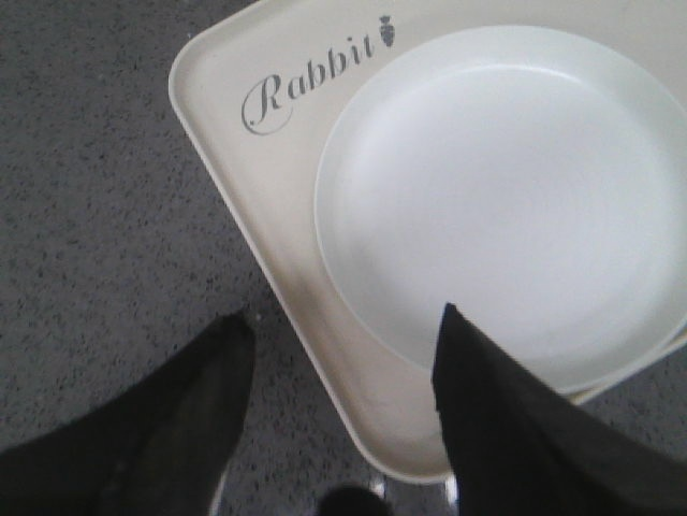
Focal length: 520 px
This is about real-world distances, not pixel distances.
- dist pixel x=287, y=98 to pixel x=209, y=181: 2.5 inches
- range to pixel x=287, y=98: 11.7 inches
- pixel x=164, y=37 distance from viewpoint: 12.5 inches
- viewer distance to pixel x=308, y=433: 9.9 inches
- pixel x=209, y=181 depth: 11.5 inches
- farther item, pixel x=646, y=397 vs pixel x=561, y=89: Pixel x=561, y=89
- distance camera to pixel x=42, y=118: 12.3 inches
